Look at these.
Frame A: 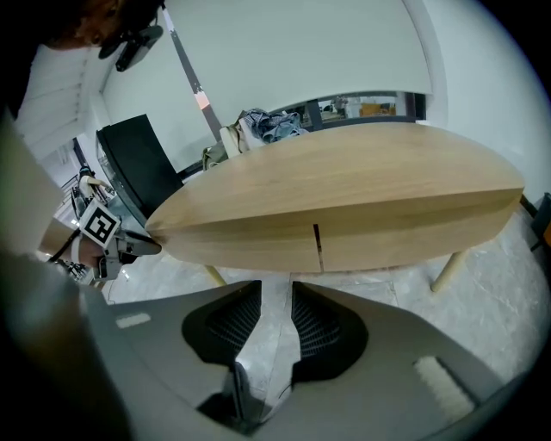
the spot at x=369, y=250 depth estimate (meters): 0.123
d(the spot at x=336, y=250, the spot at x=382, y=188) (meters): 0.077
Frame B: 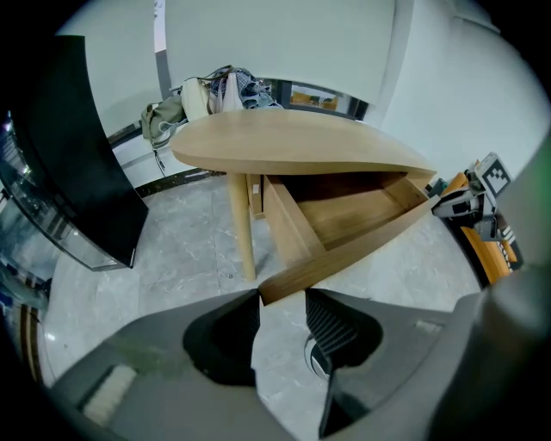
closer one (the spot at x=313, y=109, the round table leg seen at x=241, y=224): round table leg seen at x=241, y=224
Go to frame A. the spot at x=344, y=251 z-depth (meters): 0.130
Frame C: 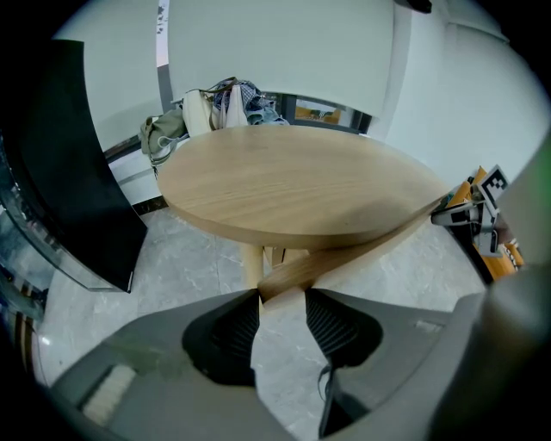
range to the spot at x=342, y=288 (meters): 0.451
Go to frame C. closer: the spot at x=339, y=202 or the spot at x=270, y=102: spot at x=339, y=202
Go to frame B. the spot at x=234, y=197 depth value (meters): 0.225
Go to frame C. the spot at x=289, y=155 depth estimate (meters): 0.154
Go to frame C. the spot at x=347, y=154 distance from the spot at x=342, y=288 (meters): 0.481
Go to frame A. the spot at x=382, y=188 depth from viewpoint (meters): 0.082
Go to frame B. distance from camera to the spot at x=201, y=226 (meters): 0.592
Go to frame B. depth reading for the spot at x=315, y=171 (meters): 0.125
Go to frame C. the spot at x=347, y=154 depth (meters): 0.180
